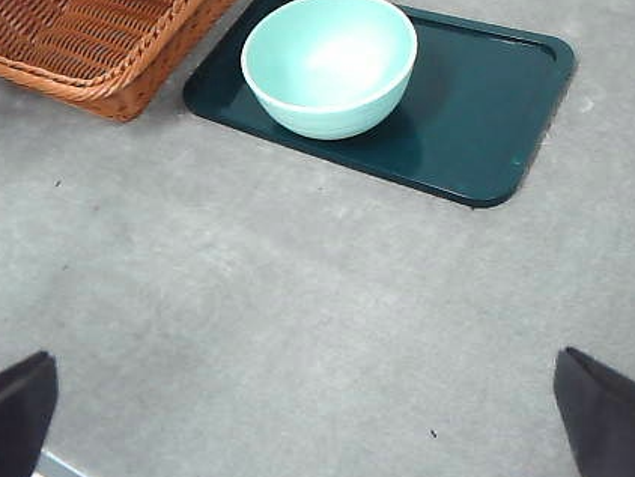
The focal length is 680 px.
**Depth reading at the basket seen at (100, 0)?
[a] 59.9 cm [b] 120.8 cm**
a

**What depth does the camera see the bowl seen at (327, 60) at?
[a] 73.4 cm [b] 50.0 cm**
b

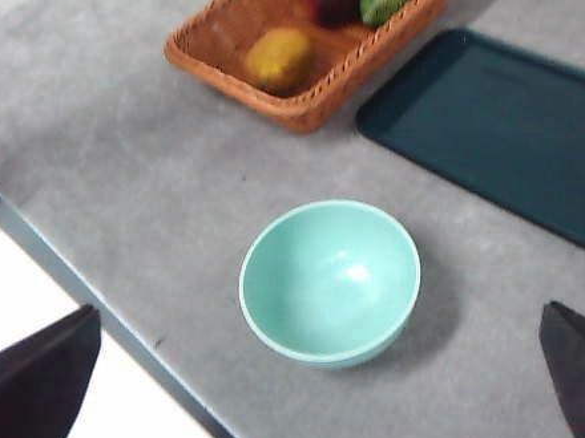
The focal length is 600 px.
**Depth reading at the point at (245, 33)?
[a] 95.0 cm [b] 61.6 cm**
b

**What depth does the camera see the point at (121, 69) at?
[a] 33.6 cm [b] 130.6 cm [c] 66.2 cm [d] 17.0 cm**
c

